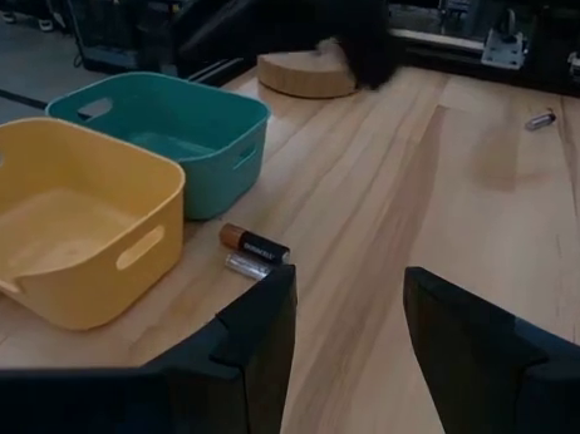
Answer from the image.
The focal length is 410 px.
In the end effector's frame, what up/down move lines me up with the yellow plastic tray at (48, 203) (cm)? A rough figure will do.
The TCP, moving up or down in the gripper frame to center on the yellow plastic tray at (48, 203), needs to go 4 cm down.
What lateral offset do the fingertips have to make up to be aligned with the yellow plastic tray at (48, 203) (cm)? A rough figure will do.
For the yellow plastic tray at (48, 203): 21 cm to the left.
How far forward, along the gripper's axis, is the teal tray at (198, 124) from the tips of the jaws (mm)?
Something like 267 mm.
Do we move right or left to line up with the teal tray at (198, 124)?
It's left for the teal tray at (198, 124).
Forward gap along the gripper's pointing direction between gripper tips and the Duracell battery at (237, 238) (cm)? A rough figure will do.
15 cm along the approach axis.
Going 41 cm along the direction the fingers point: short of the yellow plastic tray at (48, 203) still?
No.
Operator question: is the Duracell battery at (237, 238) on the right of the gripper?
No.
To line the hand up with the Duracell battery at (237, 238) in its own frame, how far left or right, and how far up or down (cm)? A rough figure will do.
The alignment correction needed for the Duracell battery at (237, 238) in the tool frame is 6 cm to the left and 5 cm down.
